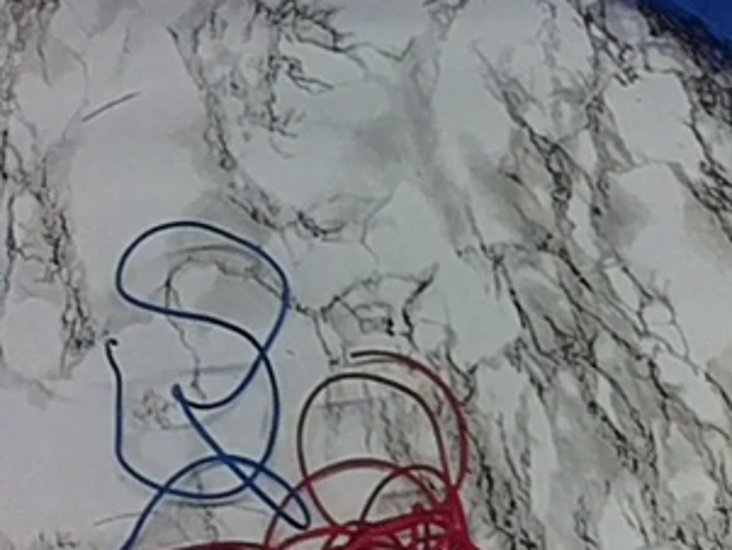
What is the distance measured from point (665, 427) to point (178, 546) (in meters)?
0.170

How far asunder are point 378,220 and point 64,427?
0.466 feet

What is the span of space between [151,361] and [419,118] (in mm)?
152

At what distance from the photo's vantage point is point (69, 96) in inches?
14.50

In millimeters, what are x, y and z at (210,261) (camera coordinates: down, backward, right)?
(-5, -318, -60)

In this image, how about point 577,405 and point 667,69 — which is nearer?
point 577,405

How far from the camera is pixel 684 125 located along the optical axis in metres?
0.351

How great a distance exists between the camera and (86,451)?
10.95 inches

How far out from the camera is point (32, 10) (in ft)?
1.324

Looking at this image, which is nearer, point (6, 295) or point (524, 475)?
point (524, 475)

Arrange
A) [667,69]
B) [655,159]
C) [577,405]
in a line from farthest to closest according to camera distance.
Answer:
[667,69] > [655,159] > [577,405]

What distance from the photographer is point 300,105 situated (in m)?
0.360

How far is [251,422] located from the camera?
0.929 feet

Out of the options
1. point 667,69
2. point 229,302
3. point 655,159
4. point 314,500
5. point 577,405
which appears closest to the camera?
point 314,500

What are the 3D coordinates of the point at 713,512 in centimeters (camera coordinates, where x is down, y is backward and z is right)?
(8.2, -25.9, 11.6)

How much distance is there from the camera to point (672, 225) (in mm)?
322

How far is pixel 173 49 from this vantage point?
0.381 metres

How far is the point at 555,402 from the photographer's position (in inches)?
11.16

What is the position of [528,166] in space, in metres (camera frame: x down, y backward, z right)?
(-0.045, -0.340, 0.067)

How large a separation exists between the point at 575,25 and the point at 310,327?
203 millimetres

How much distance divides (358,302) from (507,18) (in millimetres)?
173

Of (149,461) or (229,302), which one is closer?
(149,461)

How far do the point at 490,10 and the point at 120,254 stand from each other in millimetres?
209
